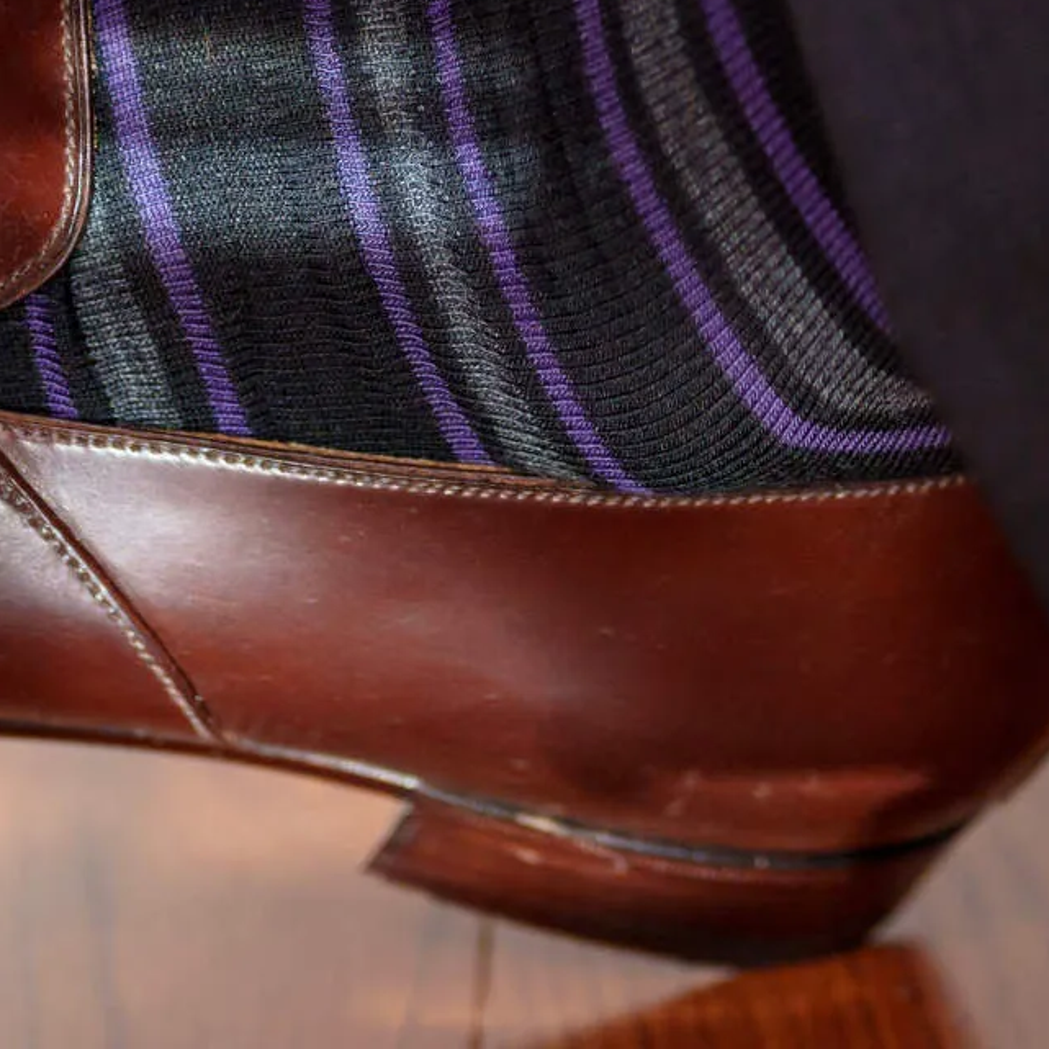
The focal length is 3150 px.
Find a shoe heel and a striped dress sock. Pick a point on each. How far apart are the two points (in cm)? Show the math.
Shoe heel: pixel (650, 886), depth ≈ 43.1 cm
Striped dress sock: pixel (463, 154), depth ≈ 40.1 cm
Gap in the image plane ≈ 10.3 cm
Depth gap = 43.1 - 40.1 = 3.0 cm
Distance = √(gap in the image plane² + depth gap²) = √(10.3² + 3.0²) = 10.7 cm
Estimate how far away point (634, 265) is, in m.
0.39
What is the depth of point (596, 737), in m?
0.41
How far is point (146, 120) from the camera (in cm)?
40.8
